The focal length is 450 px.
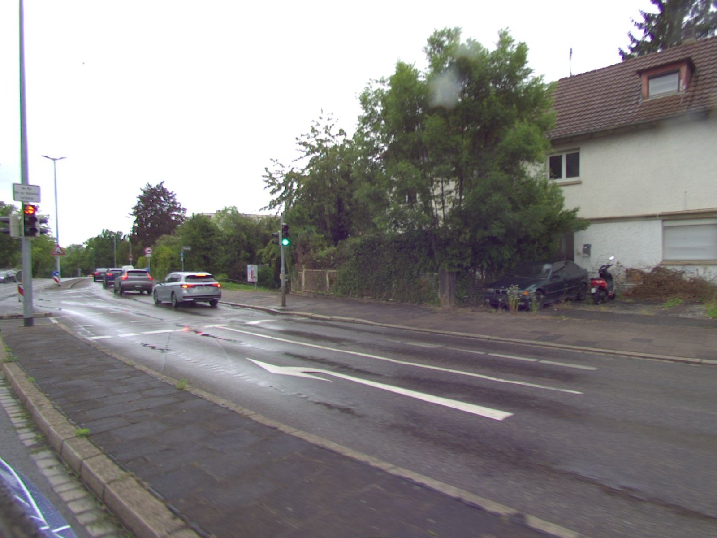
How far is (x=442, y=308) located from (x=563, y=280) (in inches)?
150

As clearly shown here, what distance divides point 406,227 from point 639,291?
804 centimetres

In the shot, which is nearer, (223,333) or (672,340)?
(672,340)

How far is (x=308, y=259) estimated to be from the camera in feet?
75.9

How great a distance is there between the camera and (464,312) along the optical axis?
529 inches

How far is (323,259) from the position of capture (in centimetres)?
2043

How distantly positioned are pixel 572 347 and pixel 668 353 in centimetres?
156

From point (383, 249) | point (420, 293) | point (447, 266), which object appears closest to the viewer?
point (447, 266)

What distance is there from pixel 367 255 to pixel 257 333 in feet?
23.7

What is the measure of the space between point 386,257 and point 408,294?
173 cm

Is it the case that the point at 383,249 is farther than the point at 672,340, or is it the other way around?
the point at 383,249

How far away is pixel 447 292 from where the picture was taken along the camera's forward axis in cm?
1433

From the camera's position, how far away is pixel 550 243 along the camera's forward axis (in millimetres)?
15899

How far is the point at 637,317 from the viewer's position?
10855mm

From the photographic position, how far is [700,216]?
1407cm

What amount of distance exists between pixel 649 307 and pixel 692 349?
509cm

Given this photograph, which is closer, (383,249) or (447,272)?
(447,272)

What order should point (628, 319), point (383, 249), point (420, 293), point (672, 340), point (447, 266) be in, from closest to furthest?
point (672, 340) < point (628, 319) < point (447, 266) < point (420, 293) < point (383, 249)

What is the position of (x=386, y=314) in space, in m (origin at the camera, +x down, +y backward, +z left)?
(1.36, -13.78, -0.88)

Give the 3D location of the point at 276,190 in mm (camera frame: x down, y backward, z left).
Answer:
(-4873, -28825, 5187)

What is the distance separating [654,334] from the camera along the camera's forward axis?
897cm

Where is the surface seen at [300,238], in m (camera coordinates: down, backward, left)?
(-1.54, -23.16, 3.00)

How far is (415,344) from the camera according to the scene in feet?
50.4
